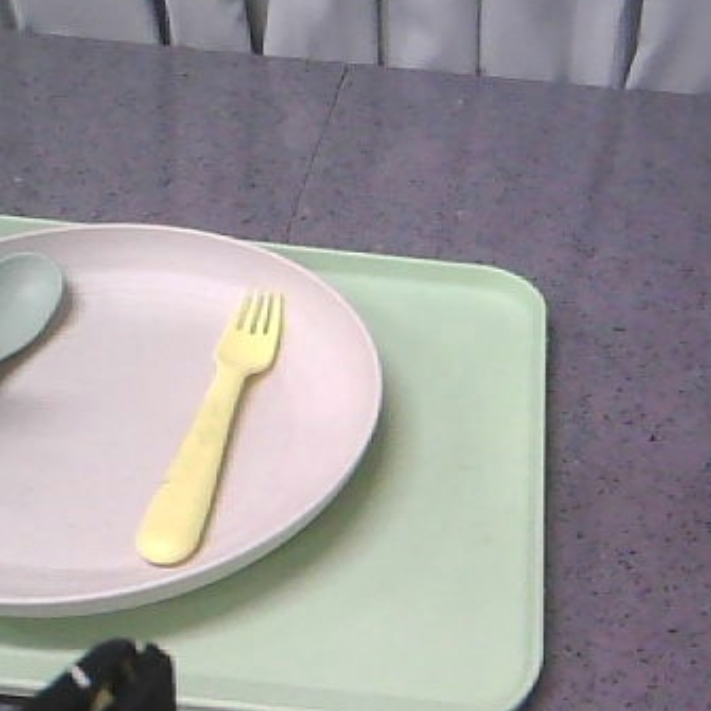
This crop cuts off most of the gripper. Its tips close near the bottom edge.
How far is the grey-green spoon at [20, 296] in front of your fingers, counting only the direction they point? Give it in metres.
0.358 metres
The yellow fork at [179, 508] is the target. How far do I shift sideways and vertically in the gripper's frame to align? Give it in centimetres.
10.2 centimetres left, 9.9 centimetres down
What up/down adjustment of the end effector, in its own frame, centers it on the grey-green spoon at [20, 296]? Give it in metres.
0.041 metres down
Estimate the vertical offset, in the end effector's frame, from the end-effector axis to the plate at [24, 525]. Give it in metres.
0.103 metres down
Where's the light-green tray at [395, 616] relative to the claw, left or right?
left
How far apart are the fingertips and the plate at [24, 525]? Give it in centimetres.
31.6 centimetres
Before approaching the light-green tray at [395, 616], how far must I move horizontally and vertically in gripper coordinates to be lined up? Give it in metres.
0.018 metres left, 0.123 metres down
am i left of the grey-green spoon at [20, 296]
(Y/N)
N
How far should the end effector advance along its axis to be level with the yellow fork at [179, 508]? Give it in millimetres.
262 millimetres
